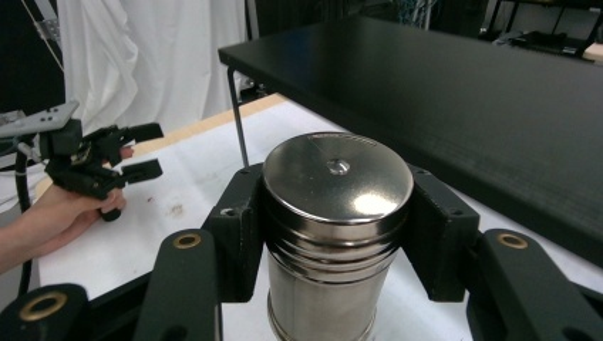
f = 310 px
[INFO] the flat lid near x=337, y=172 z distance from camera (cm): 8.0
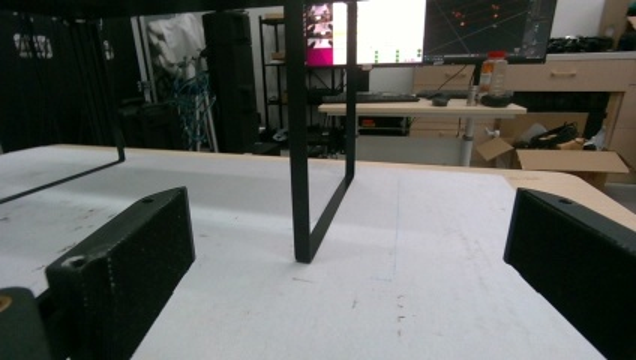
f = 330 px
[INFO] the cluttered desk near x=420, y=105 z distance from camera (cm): 133.5
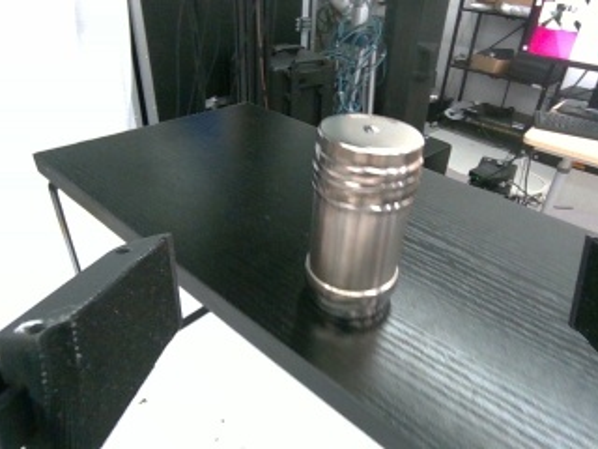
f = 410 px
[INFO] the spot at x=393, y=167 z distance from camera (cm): 13.9
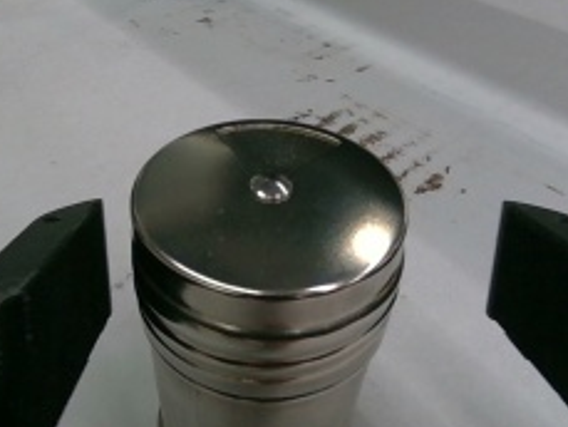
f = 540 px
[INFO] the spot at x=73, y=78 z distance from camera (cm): 25.7
